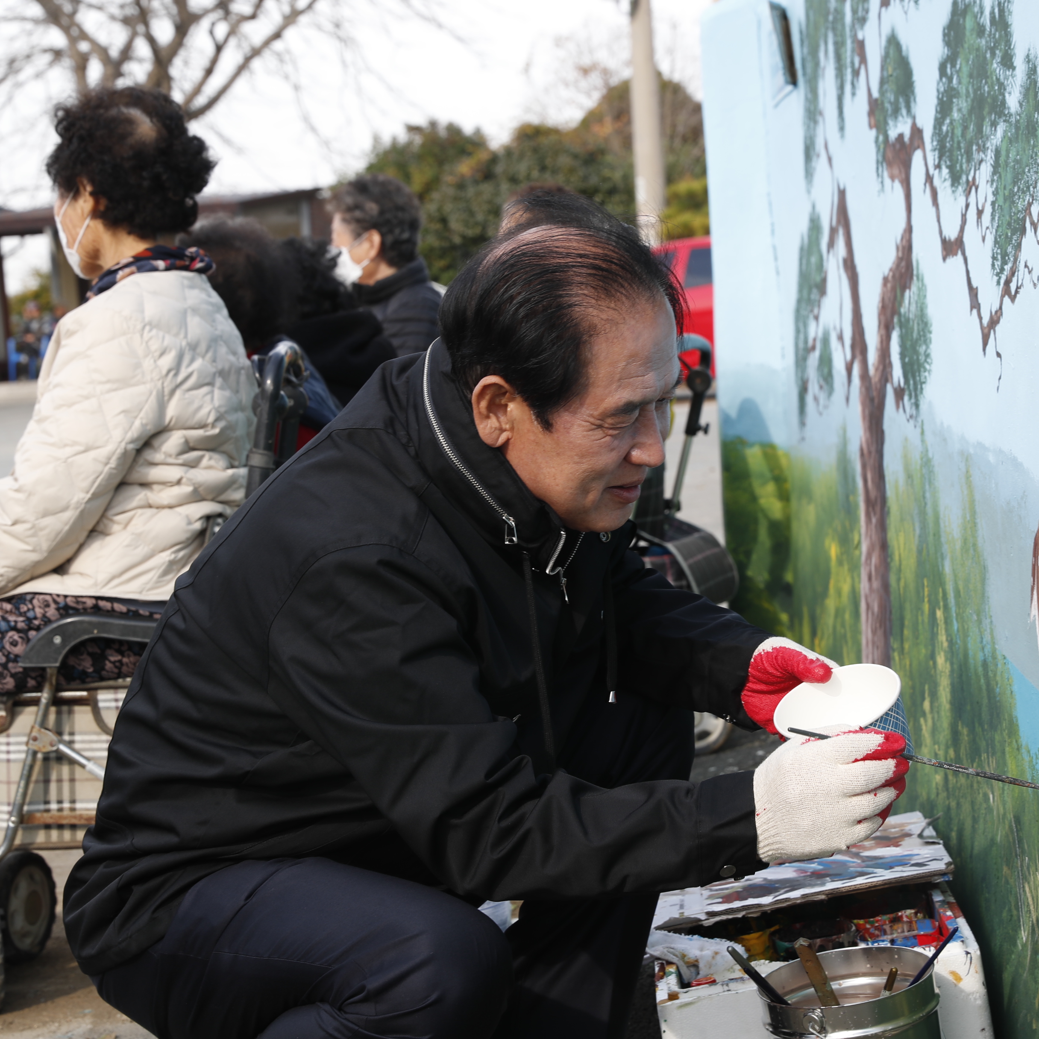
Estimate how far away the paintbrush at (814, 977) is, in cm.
222.1
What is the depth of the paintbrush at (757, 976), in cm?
215.0
